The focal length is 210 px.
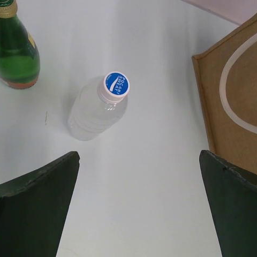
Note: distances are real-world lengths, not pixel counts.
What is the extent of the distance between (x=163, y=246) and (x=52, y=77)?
397mm

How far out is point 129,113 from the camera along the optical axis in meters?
0.447

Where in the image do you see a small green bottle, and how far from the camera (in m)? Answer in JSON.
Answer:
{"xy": [12, 49], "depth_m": 0.272}

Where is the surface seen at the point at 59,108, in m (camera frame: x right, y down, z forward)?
(-0.127, -0.036, 0.396)

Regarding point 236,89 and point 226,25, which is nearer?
point 236,89

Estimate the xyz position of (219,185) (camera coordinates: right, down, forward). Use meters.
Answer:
(0.050, 0.031, 0.111)

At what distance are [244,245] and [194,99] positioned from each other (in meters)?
0.469

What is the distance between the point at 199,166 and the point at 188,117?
12.3 centimetres

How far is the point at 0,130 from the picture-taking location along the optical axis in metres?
0.354

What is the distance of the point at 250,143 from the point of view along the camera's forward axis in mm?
402

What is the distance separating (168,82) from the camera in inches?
19.70

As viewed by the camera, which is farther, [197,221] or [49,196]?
[197,221]

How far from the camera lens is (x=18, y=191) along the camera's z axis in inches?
3.21

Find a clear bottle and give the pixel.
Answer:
(98, 108)

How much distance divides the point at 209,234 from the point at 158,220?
5.49 inches

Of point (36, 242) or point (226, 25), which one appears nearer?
point (36, 242)

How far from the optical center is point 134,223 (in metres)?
0.405

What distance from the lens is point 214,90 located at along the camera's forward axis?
1.581 feet

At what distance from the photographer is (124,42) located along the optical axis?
1.560ft
